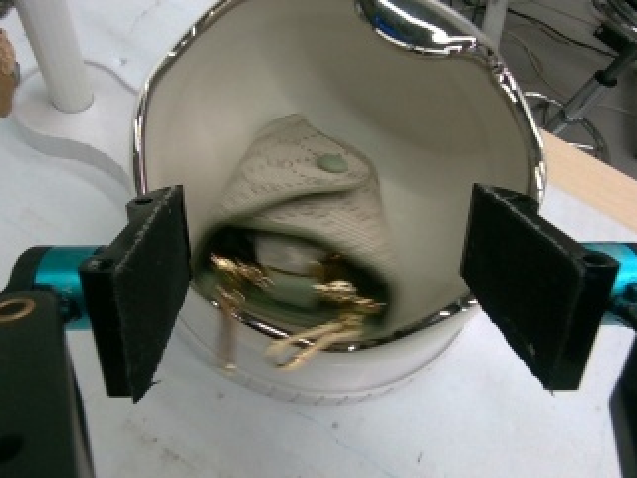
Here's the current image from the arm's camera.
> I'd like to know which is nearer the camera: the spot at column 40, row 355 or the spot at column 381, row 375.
The spot at column 40, row 355.
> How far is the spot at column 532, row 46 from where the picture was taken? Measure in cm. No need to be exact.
Roughly 152 cm.
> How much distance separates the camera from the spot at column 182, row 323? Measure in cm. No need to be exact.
Roughly 18 cm.
